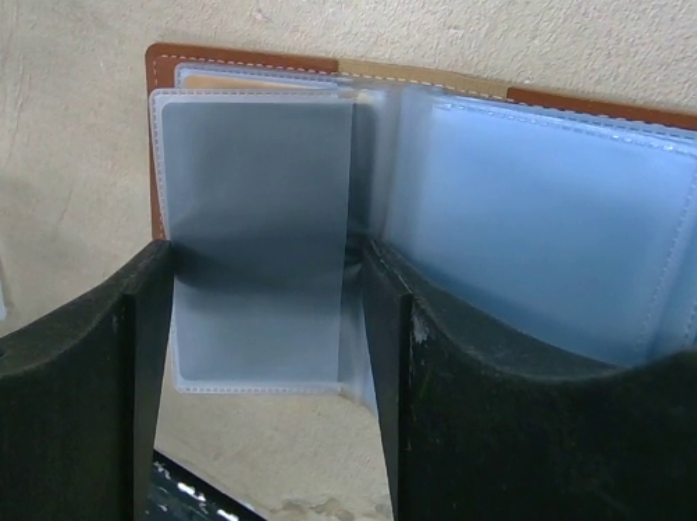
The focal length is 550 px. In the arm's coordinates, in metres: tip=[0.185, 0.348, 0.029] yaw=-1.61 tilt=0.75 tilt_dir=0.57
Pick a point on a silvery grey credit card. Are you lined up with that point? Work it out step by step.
Silvery grey credit card: at (258, 202)
Going straight down, the gripper lands at: (269, 252)
Offset right in the image ~ -0.001 m
Offset up in the image ~ 0.016 m
Image right, in the arm's axes = (cos(yaw), sin(yaw)) = (cos(-1.61), sin(-1.61)) = (-0.039, -0.999)
Image up, in the arm's axes = (-sin(yaw), cos(yaw)) = (0.999, -0.039)
Move = offset right * image right + offset up * image up = -0.001 * (-0.039, -0.999) + 0.016 * (0.999, -0.039) = (0.016, 0.000) m
Goal = tip + move = (0.185, 0.348) + (0.016, 0.000) = (0.201, 0.348) m
Distance to move = sqrt(0.016**2 + 0.000**2) = 0.016 m
Lined up (within 0.02 m)? 0.016 < 0.02, so yes
